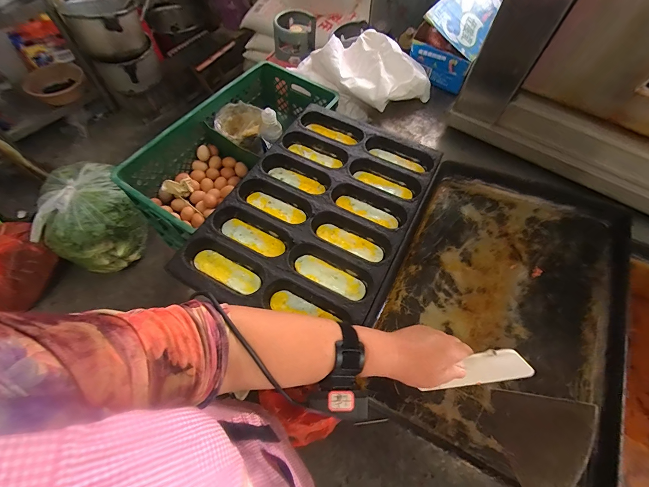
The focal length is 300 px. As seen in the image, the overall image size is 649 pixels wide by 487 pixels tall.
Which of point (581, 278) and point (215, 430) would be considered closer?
point (215, 430)

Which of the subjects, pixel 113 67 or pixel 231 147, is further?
pixel 113 67

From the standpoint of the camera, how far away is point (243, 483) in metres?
0.243

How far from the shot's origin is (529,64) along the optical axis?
0.724 metres

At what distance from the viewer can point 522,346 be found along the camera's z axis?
55.9cm

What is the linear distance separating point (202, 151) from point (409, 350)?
906 millimetres

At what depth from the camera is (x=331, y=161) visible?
81.3 centimetres

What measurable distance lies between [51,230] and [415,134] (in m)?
1.423

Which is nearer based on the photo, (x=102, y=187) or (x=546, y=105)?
(x=546, y=105)

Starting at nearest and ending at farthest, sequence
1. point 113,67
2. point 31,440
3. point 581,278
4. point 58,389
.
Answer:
point 31,440, point 58,389, point 581,278, point 113,67

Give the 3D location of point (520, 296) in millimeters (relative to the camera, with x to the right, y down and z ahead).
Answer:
(392, 107, 609)

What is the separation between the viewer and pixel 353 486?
1078 millimetres

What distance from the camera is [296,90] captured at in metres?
1.107

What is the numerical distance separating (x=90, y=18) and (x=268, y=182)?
119.5cm

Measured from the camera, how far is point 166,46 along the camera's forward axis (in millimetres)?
1670

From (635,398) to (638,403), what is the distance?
1.7 cm

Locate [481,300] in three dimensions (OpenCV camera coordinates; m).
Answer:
(0.317, 0.114, 0.616)

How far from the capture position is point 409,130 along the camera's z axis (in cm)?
95.7

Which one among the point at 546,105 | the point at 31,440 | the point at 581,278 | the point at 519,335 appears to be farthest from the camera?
the point at 546,105

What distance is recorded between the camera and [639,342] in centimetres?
60.2

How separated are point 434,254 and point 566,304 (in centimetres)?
26.1

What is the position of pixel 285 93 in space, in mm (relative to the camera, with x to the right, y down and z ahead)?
(-146, -554, 1126)

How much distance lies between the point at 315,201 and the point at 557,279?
0.538 m
